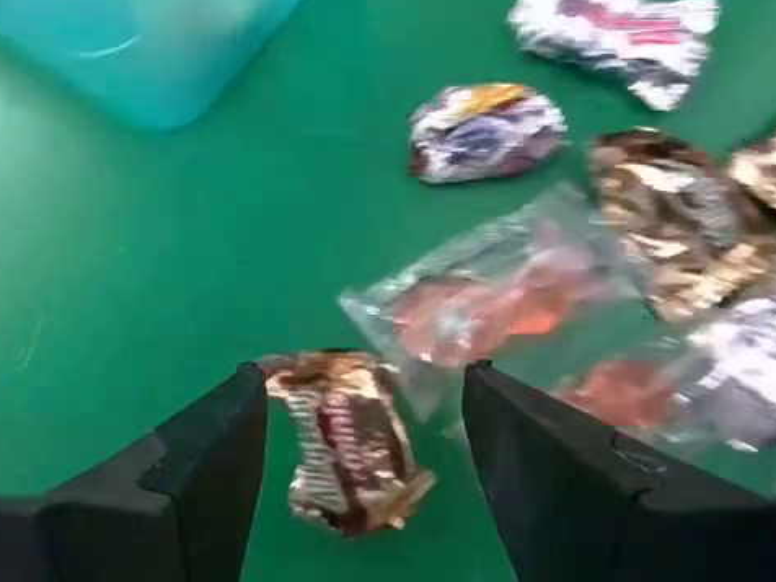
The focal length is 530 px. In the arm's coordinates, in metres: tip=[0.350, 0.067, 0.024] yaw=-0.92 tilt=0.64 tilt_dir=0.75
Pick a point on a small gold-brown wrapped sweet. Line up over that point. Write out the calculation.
Small gold-brown wrapped sweet: pixel (344, 439)
Spot straight below the gripper: (367, 391)
Offset right in the image ≈ -0.006 m
Offset up in the image ≈ -0.011 m
Image right, in the arm's axes = (cos(yaw), sin(yaw)) = (cos(-0.92), sin(-0.92)) = (0.606, -0.796)
Image up, in the arm's axes = (-sin(yaw), cos(yaw)) = (0.796, 0.606)
Move = offset right × image right + offset up × image up = -0.006 × (0.606, -0.796) + (-0.011) × (0.796, 0.606) = (-0.012, -0.002) m
Target = tip + move = (0.350, 0.067) + (-0.012, -0.002) = (0.338, 0.065) m
Length of the move = √((-0.012)² + (-0.002)²) = 0.012 m
Already lined up (within 0.02 m)? 0.012 < 0.02, so yes
